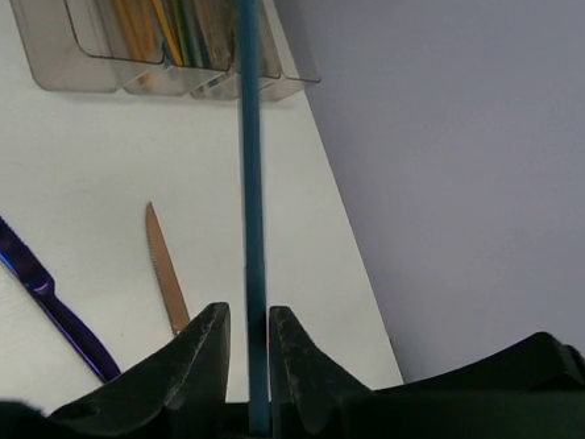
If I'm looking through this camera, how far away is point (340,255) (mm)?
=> 656 mm.
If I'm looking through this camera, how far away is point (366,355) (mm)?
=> 651 mm.
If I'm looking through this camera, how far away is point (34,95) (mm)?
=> 365 mm.
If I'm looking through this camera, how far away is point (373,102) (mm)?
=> 690 mm.
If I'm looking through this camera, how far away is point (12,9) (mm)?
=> 367 mm.
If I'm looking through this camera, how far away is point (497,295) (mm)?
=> 669 mm.
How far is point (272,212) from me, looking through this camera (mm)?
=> 559 mm.
